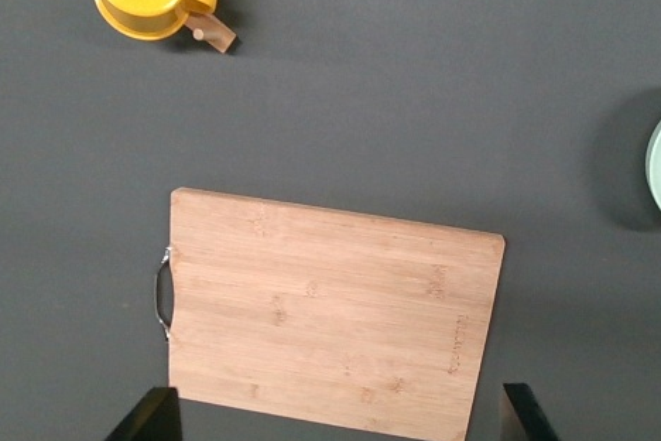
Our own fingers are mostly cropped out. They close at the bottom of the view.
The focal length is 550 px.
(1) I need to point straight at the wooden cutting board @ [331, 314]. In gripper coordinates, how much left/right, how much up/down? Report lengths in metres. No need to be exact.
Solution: Move the gripper 0.04 m left and 0.08 m down.
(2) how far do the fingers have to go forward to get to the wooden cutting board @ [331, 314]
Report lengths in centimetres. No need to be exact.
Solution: Looks like 39 cm.
